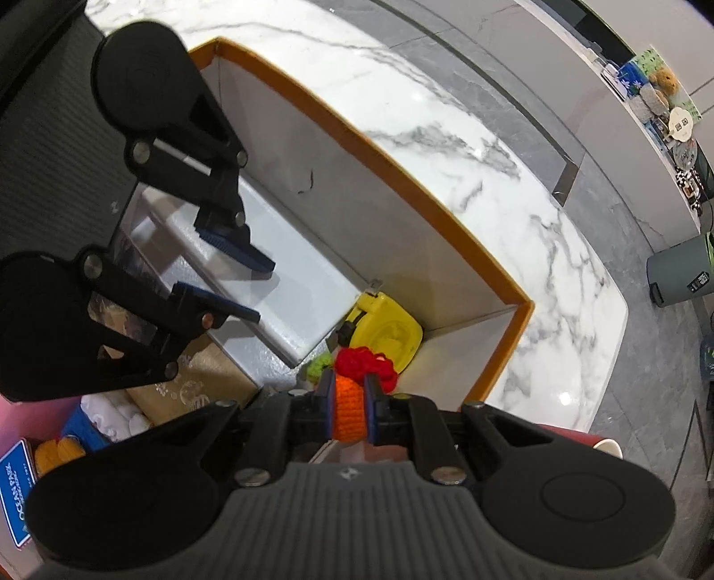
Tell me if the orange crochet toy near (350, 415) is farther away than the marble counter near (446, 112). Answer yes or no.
no
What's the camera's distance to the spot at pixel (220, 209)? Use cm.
13.1 cm
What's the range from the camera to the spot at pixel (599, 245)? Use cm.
94.8 cm
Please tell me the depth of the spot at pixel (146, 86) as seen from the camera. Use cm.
7.7 cm
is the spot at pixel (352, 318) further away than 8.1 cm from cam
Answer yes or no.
yes
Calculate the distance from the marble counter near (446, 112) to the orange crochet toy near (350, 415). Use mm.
322 mm
